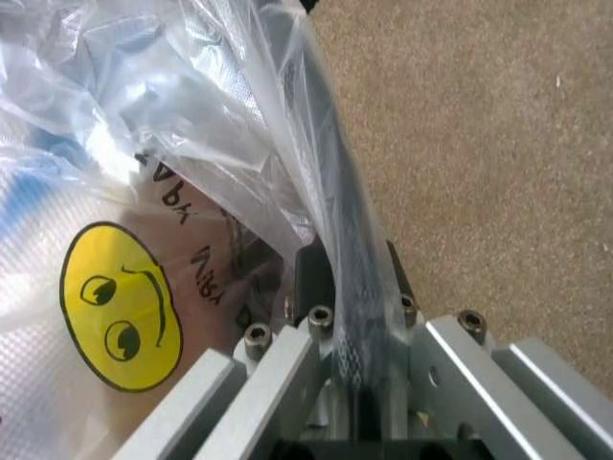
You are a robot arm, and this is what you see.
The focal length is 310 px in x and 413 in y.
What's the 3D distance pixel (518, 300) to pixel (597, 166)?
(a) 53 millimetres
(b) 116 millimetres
(b) 116 millimetres
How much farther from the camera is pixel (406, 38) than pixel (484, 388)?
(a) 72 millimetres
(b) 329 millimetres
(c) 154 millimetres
(b) 329 millimetres
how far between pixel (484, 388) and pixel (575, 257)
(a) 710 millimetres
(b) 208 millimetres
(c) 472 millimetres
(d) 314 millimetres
(d) 314 millimetres
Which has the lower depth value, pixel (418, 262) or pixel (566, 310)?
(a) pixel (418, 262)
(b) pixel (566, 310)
(b) pixel (566, 310)
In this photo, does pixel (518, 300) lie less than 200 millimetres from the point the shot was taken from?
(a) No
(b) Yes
(a) No
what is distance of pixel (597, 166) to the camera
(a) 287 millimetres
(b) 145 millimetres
(a) 287 millimetres
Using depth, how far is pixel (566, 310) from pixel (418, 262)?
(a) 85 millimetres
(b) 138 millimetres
(b) 138 millimetres
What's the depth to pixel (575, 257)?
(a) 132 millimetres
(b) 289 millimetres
(b) 289 millimetres
